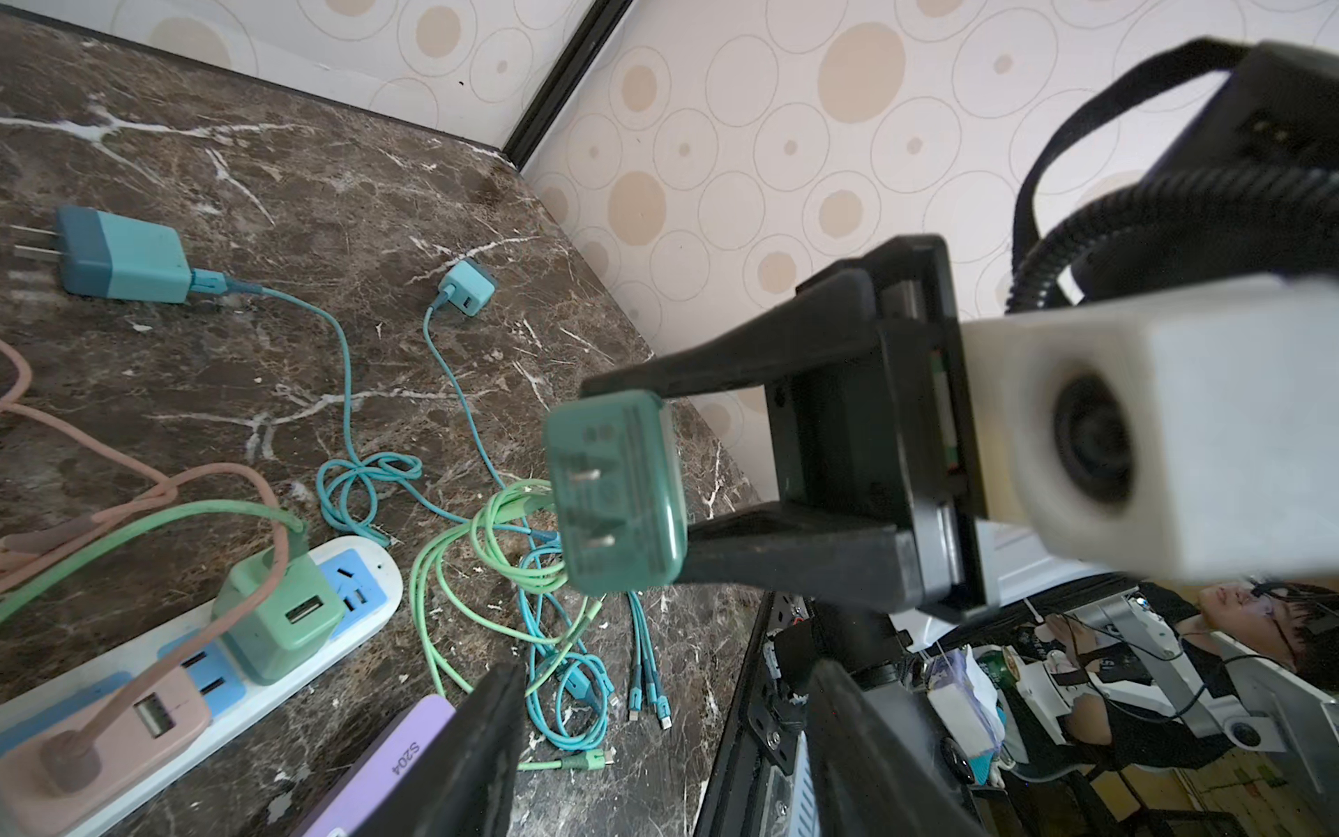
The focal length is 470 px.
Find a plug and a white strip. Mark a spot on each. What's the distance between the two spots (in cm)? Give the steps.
Plug: at (616, 492), depth ≈ 10.0 cm
White strip: at (377, 572), depth ≈ 26.0 cm
Offset across the image ≈ 16.2 cm
Depth offset = 26.0 - 10.0 = 16.0 cm
Distance = sqrt(offset across the image^2 + depth offset^2) = sqrt(16.2^2 + 16.0^2) = 22.8 cm
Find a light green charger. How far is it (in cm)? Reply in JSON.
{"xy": [280, 616], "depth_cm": 18.4}
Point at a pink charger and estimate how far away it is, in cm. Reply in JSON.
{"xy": [109, 731], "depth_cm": 14.1}
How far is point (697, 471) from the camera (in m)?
0.63
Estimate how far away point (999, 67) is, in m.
0.56
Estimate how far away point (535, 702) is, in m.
0.31
